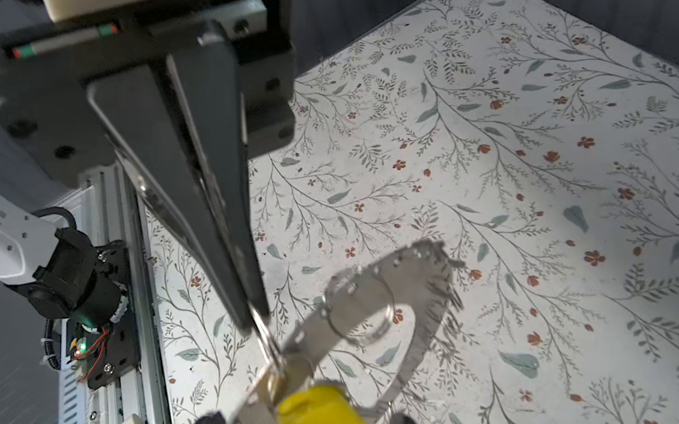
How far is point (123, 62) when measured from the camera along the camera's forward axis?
0.114 m

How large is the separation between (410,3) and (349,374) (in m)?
0.692

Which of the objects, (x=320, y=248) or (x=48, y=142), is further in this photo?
(x=320, y=248)

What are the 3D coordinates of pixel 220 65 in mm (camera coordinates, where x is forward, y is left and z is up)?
(123, 38, 43)

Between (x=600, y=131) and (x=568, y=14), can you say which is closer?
(x=600, y=131)

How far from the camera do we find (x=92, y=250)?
0.478 m

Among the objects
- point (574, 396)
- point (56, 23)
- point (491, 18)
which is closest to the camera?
point (56, 23)

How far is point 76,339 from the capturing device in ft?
1.739

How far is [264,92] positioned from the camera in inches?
6.46

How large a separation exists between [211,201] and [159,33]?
0.052 metres

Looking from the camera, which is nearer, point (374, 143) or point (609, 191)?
point (609, 191)

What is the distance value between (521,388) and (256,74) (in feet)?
1.161

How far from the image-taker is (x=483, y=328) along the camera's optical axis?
41.4cm

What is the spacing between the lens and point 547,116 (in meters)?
0.532

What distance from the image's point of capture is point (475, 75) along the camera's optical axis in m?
0.606

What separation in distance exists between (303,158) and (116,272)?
31.9 cm

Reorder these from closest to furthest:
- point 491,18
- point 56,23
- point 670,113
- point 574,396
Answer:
point 56,23 < point 574,396 < point 670,113 < point 491,18

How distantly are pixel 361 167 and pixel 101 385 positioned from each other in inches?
16.78

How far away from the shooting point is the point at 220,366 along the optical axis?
46.2 cm

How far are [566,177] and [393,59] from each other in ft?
1.078

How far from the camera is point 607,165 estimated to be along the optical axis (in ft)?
1.556

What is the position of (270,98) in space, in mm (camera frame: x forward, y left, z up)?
(168, 30, 45)

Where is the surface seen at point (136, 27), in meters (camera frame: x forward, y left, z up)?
(0.121, 0.064, 0.054)
